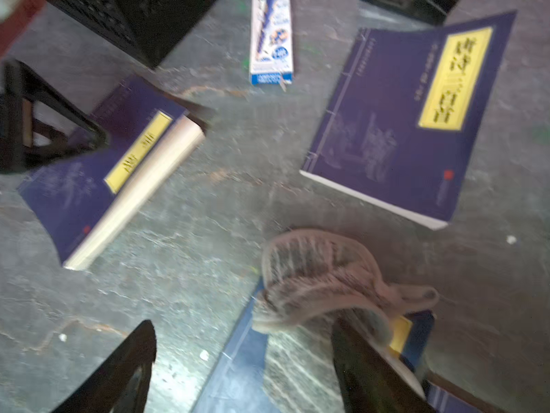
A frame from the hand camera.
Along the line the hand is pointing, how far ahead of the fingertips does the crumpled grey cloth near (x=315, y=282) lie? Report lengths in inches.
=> In the pointing direction, the distance still to close between the jaws and the crumpled grey cloth near (x=315, y=282) is 2.6 in.
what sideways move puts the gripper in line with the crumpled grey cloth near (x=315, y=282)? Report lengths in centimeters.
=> The left-right offset of the crumpled grey cloth near (x=315, y=282) with respect to the end effector is 5.3 cm to the right.
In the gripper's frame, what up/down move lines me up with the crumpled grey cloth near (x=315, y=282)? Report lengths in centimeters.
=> For the arm to point straight at the crumpled grey cloth near (x=315, y=282), its up/down shift in the gripper frame is 3.6 cm down.
